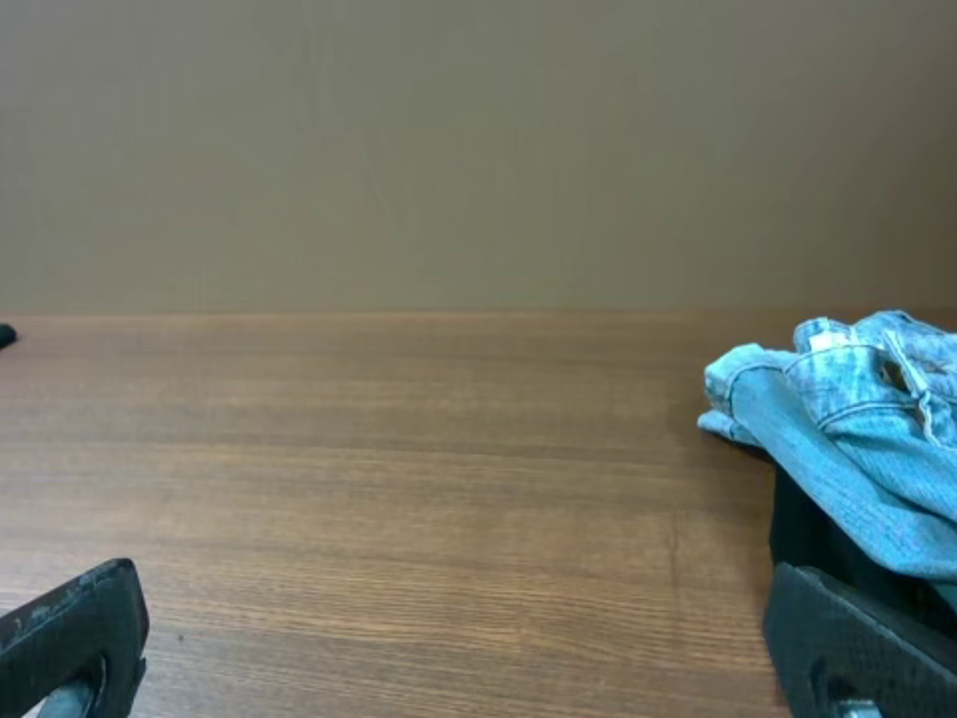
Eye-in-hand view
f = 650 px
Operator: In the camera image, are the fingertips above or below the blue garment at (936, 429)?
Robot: below
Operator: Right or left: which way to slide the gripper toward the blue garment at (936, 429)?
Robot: right
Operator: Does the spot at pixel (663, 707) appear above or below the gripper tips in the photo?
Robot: below
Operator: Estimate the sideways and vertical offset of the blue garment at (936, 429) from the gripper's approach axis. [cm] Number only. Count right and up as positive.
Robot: [21.3, -8.2]
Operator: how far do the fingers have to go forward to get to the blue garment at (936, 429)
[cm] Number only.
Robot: 18.4
